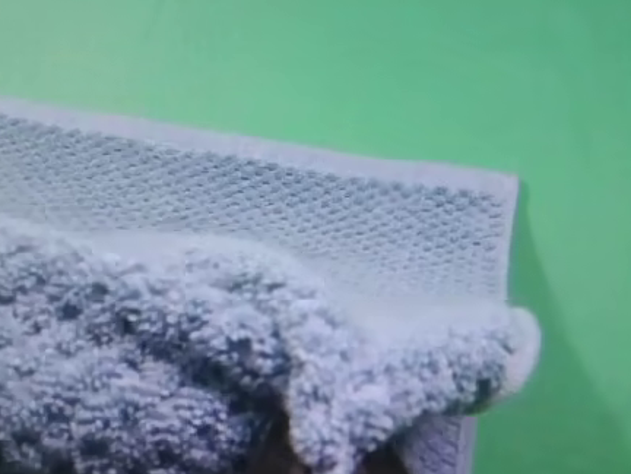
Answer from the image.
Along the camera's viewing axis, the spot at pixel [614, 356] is 14.0in out.
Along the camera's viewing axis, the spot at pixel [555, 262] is 14.9in out.
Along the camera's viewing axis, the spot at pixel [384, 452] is 4.0in out.
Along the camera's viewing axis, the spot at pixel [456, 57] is 17.1in out.
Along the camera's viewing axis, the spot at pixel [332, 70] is 17.3in out.
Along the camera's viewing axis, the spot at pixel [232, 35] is 17.9in out.
